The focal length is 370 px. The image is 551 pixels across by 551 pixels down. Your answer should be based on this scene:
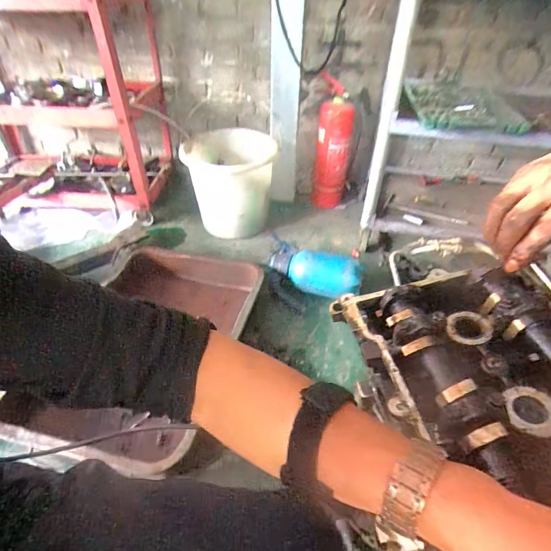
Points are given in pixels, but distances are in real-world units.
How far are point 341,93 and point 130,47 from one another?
721 millimetres

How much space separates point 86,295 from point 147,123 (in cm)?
104.2

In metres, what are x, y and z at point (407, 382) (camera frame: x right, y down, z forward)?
(0.116, 0.094, 0.324)

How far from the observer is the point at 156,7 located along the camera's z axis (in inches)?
44.01

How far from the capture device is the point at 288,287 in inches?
44.72

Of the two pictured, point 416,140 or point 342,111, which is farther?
point 416,140

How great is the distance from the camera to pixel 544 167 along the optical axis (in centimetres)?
31.1

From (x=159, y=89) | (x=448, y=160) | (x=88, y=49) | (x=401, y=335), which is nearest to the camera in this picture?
(x=401, y=335)

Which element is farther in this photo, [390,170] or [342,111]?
[390,170]

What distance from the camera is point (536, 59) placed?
4.479 feet

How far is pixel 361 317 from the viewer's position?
1.282ft

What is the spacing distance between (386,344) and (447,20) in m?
1.38

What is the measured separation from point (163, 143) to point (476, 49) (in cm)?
121.9

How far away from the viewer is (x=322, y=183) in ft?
4.97

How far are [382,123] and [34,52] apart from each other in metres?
1.15

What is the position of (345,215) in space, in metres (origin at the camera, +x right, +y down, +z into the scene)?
(0.273, -0.233, 1.436)

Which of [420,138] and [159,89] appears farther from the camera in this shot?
[420,138]

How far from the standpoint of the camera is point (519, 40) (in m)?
1.34

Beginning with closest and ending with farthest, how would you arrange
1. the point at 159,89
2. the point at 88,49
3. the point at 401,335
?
the point at 401,335 → the point at 88,49 → the point at 159,89

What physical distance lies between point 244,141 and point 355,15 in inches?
23.03

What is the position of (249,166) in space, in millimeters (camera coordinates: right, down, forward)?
(-80, -335, 1136)

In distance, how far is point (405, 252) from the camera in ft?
3.91

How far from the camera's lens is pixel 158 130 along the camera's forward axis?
1353 millimetres
